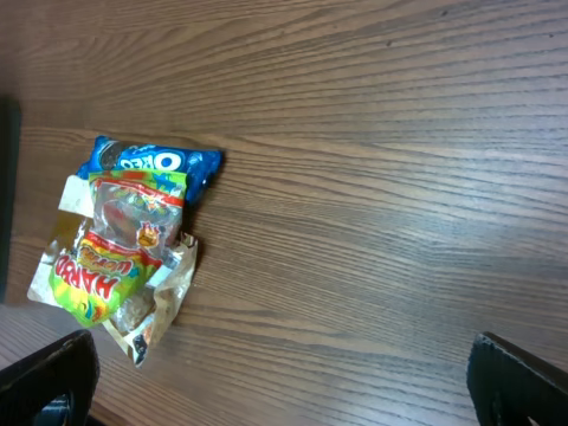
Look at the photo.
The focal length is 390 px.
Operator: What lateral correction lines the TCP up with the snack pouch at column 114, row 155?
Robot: Measured left/right from the fingertips, the snack pouch at column 114, row 155 sits 18.8 centimeters to the left.
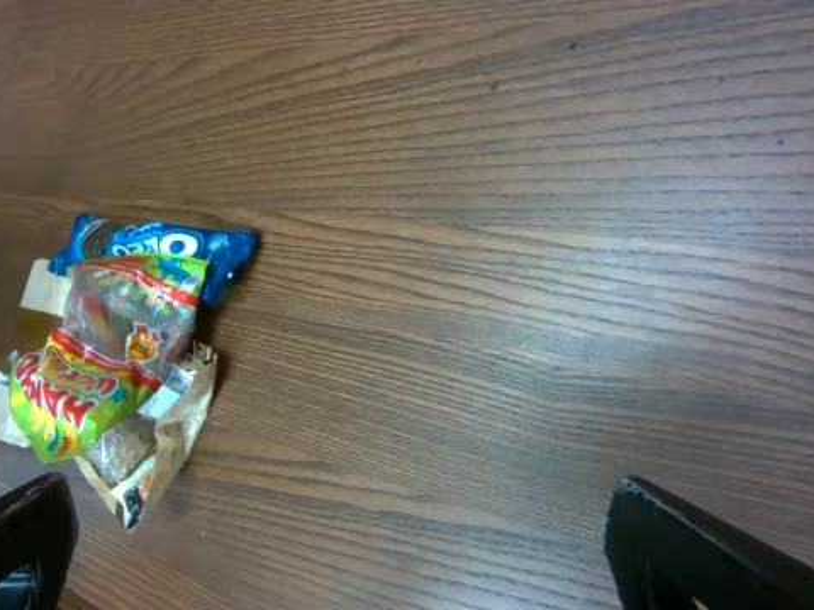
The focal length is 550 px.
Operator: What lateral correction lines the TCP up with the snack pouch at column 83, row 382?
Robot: Measured left/right from the fingertips, the snack pouch at column 83, row 382 sits 17.0 centimeters to the left.
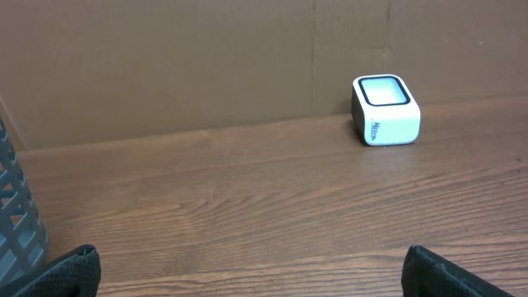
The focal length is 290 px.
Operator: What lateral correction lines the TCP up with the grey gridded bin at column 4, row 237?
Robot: Measured left/right from the fingertips, the grey gridded bin sits 20.5 centimeters to the left.
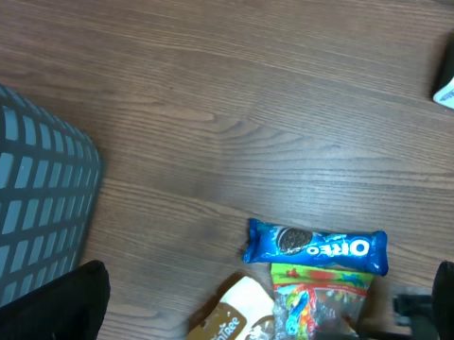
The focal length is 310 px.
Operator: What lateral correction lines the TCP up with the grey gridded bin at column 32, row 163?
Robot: Measured left/right from the fingertips, the grey gridded bin sits 18.5 centimeters to the left.
